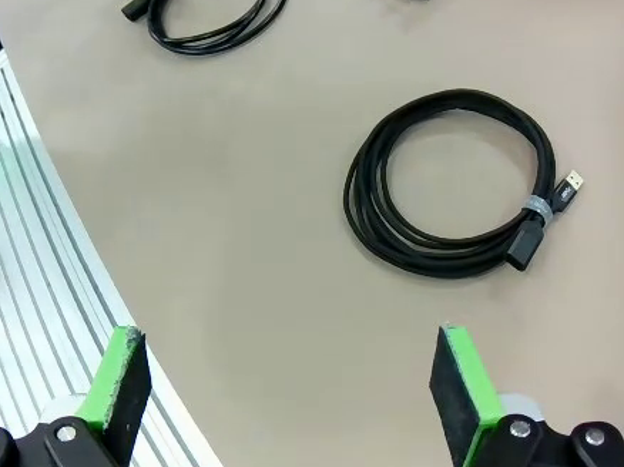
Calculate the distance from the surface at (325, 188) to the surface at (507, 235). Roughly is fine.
about 6 inches
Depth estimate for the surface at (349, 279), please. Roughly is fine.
about 14 inches
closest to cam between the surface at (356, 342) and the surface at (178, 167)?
the surface at (356, 342)
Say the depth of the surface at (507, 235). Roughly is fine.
about 13 inches
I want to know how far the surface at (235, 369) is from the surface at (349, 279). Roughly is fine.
about 4 inches
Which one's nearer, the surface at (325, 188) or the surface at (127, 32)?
the surface at (325, 188)
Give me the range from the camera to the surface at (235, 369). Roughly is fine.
about 14 inches
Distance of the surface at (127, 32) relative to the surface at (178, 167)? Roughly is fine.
about 9 inches
